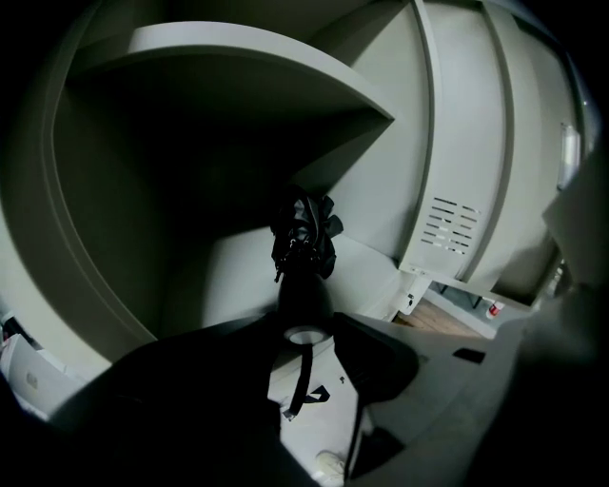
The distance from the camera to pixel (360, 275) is 17 centimeters.
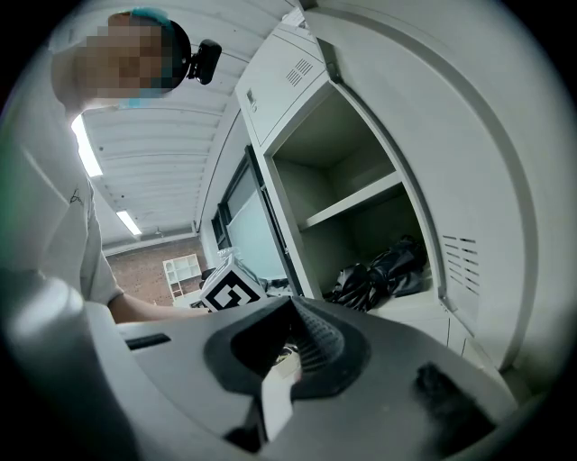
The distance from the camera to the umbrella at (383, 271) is 23 centimeters.
